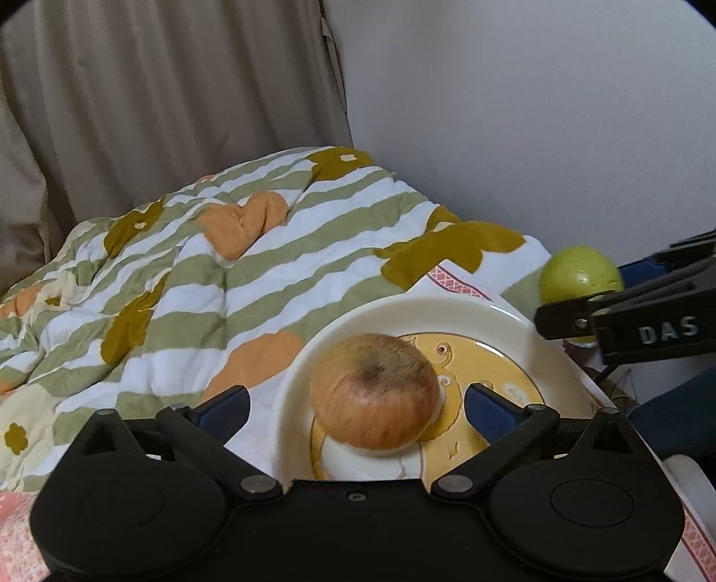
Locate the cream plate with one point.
(528, 334)
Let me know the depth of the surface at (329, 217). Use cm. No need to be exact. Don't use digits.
seventy-one centimetres
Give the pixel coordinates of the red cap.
not in the image
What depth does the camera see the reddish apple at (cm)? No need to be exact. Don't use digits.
sixteen centimetres
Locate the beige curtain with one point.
(156, 90)
